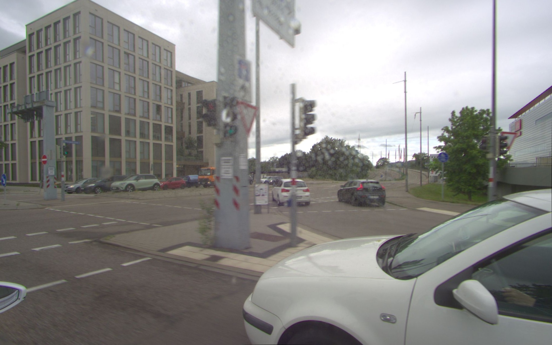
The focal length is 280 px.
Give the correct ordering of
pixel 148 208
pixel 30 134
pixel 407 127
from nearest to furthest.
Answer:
pixel 148 208, pixel 407 127, pixel 30 134

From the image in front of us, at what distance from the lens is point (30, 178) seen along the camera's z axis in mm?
49159

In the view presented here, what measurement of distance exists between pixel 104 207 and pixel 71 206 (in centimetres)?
155

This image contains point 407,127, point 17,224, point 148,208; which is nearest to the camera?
point 17,224

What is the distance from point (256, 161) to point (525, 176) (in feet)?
69.3

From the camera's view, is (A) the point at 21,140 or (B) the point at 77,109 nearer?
(B) the point at 77,109

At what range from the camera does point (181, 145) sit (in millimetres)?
72273

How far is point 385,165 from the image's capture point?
80.0m

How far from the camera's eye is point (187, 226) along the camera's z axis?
29.1ft

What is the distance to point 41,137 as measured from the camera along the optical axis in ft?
156

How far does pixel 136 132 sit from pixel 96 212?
41.7 meters

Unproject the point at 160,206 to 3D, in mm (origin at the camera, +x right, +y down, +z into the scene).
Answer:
(-5876, 1407, 14363)

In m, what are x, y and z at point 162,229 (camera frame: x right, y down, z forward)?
(-3.33, 1.46, 8.22)

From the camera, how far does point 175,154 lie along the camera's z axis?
56.4 metres

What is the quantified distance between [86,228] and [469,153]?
27695 mm

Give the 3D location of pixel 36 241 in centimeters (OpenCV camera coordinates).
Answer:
(-577, 148, 679)

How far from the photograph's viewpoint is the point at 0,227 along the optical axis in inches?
327

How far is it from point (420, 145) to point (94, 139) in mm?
49012

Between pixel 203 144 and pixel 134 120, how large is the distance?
21.0 metres

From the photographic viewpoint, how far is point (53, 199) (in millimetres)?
16721

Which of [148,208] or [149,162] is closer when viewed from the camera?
[148,208]

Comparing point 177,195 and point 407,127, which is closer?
point 177,195

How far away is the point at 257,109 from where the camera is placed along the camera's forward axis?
6484mm
